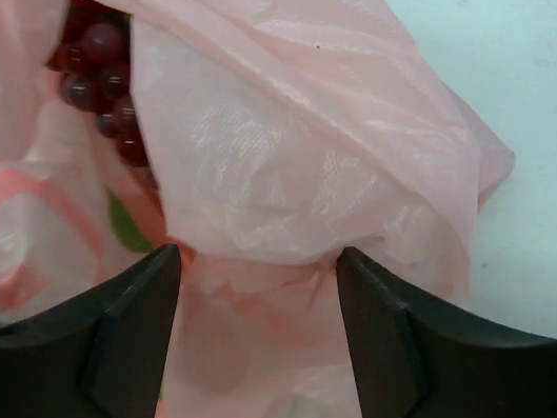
How much farther point (x=168, y=166) is than point (x=448, y=409) from the camera: 7 centimeters.
Point (x=191, y=103) lies at roughly 13 centimeters from the camera.
For point (x=464, y=266) versus point (x=517, y=292), closer to the camera is point (x=464, y=266).
From the camera's viewpoint, the closer of point (x=401, y=415) and point (x=250, y=390) is point (x=401, y=415).
Straight-line distance, point (x=448, y=409) to point (x=191, y=103): 11 centimeters.
